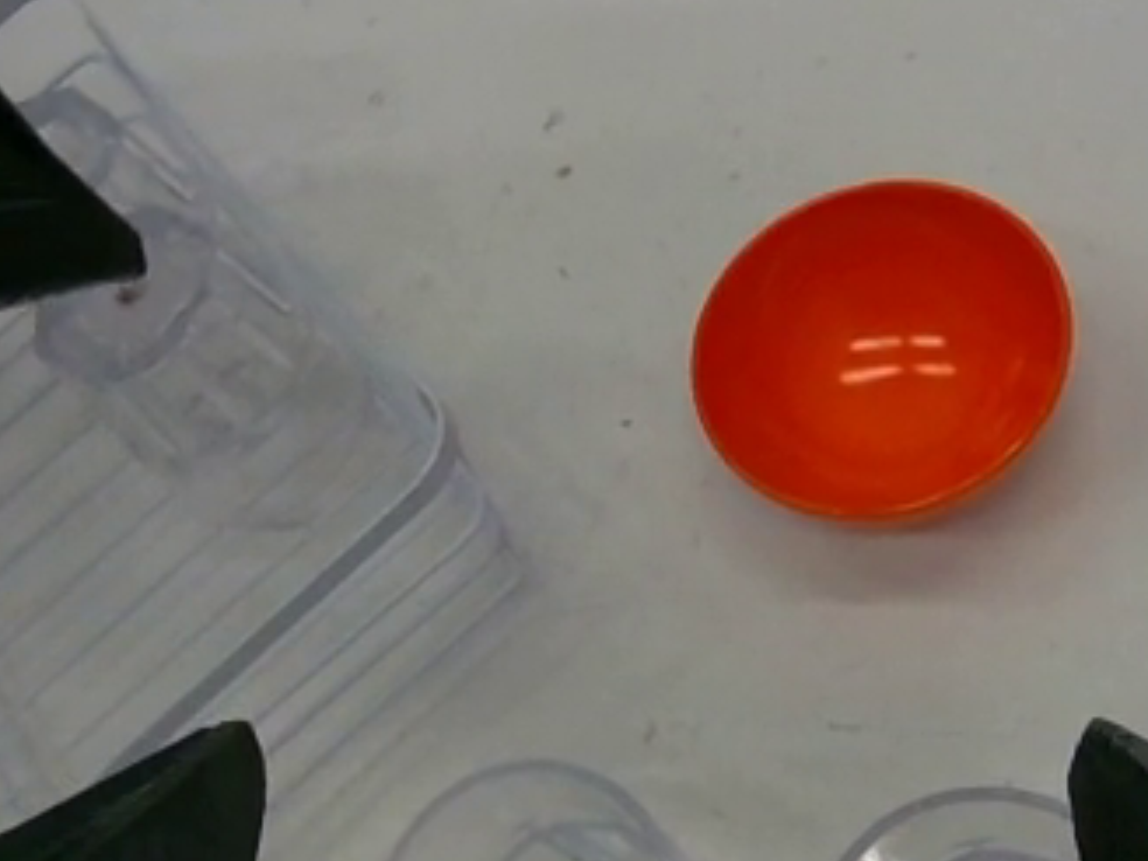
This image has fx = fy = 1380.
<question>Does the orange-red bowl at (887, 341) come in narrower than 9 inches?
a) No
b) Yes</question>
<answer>b)</answer>
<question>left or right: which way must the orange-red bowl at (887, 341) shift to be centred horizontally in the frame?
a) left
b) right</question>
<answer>a)</answer>
